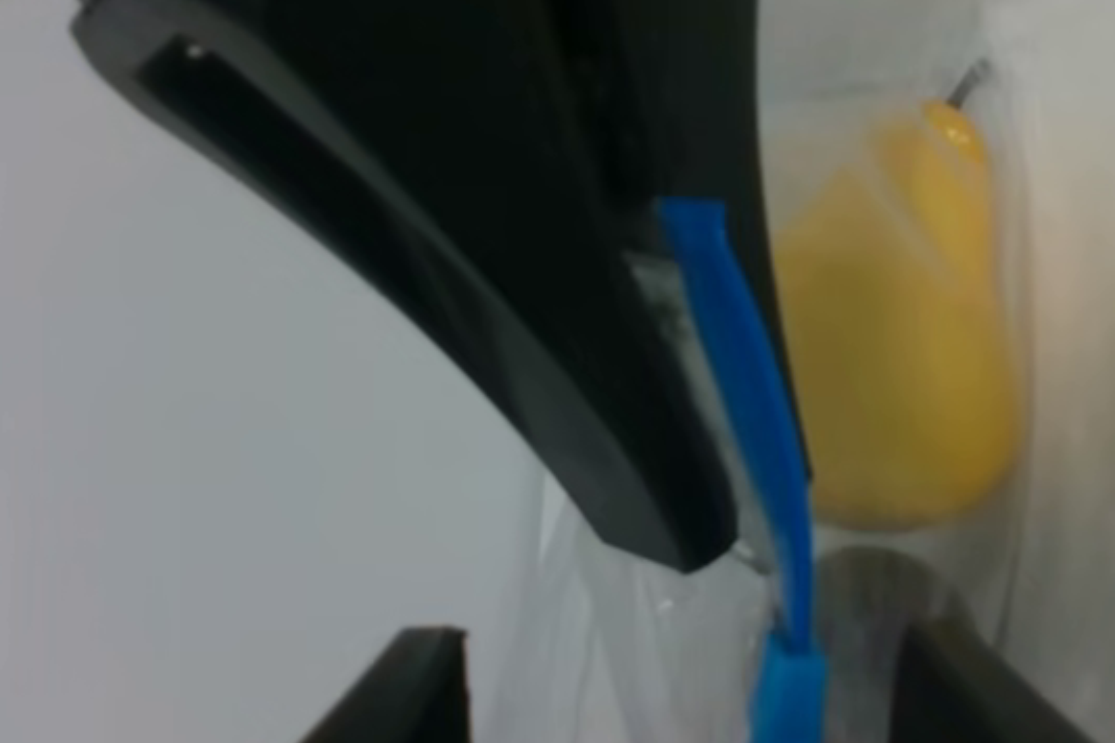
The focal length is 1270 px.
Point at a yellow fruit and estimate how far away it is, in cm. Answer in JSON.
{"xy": [884, 266], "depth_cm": 22.5}
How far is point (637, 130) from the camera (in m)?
0.11
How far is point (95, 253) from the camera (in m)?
0.42
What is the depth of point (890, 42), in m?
0.28
